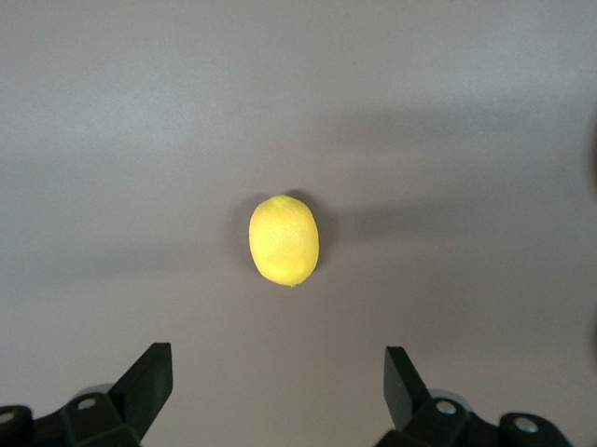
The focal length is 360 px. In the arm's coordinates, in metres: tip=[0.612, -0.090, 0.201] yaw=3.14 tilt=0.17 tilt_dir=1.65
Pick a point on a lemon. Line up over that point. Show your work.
Lemon: pixel (284, 238)
Spot straight below the gripper: (286, 256)
Gap right in the image ≈ -0.001 m
Gap up in the image ≈ 0.016 m
Image right, in the arm's axes = (cos(yaw), sin(yaw)) = (cos(3.14), sin(3.14)) = (-1.000, 0.002)
Image up, in the arm's axes = (-sin(yaw), cos(yaw)) = (-0.002, -1.000)
Move = gap right · image right + gap up · image up = -0.001 · (-1.000, 0.002) + 0.016 · (-0.002, -1.000) = (0.001, -0.016) m
Goal = tip + move = (0.612, -0.090) + (0.001, -0.016) = (0.613, -0.106) m
Length of the move = √(0.001² + (-0.016)²) = 0.016 m
Lined up already (within 0.02 m)? 0.016 < 0.02, so yes
